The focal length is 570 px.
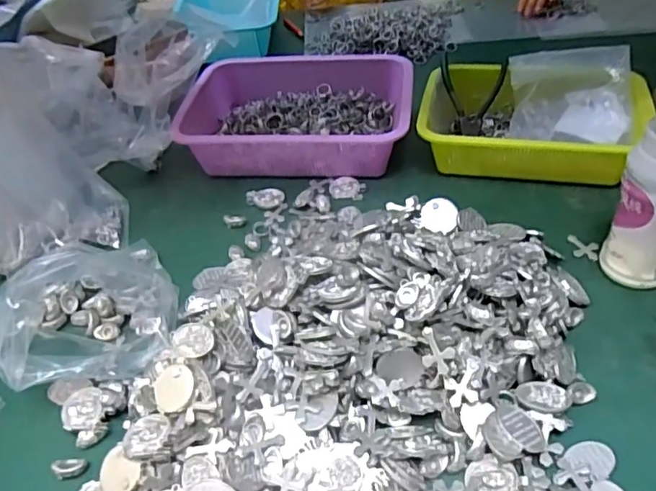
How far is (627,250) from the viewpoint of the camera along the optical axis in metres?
0.548

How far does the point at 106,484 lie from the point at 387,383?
0.234 meters

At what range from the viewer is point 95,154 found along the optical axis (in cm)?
81.0

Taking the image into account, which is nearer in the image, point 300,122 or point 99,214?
point 99,214

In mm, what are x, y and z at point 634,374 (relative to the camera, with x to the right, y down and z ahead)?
(266, 113, 498)

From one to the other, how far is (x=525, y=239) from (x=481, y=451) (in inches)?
9.43

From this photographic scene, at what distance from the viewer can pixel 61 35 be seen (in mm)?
889

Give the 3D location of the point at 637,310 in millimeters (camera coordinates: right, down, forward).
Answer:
(302, 64, 558)

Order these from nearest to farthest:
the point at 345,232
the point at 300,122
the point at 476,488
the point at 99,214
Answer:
the point at 476,488 < the point at 345,232 < the point at 99,214 < the point at 300,122

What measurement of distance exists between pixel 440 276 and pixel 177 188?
0.415 m

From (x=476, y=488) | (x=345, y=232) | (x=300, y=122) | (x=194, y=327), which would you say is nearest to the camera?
(x=476, y=488)

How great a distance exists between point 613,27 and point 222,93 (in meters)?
0.667

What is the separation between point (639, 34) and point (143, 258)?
874 mm

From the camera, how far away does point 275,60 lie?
2.892 ft

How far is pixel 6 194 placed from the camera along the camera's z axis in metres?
0.629

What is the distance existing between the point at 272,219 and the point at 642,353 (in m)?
0.413

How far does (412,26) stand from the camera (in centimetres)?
101.3

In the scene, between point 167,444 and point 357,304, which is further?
point 357,304

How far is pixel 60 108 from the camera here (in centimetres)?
77.5

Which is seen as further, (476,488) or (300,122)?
(300,122)

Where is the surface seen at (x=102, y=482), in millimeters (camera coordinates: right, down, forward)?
(-175, 185, 445)

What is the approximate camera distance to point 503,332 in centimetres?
47.2

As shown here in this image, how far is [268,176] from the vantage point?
748mm
